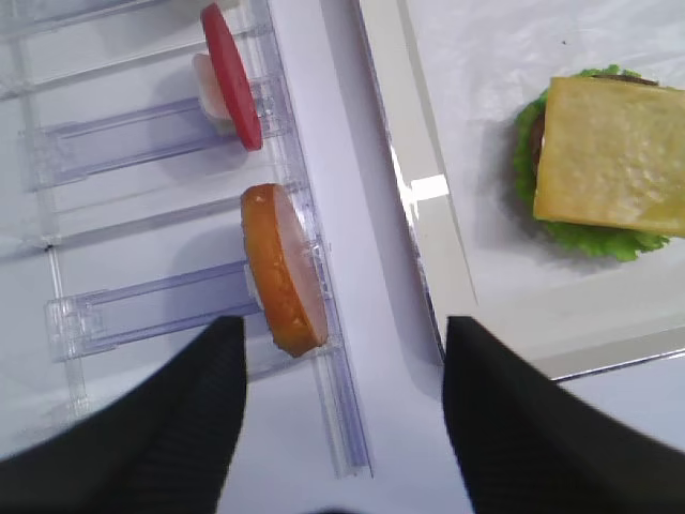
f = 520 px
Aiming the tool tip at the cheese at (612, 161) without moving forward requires 148 millimetres to the right and 1 millimetre up.
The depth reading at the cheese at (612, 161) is 290 millimetres.
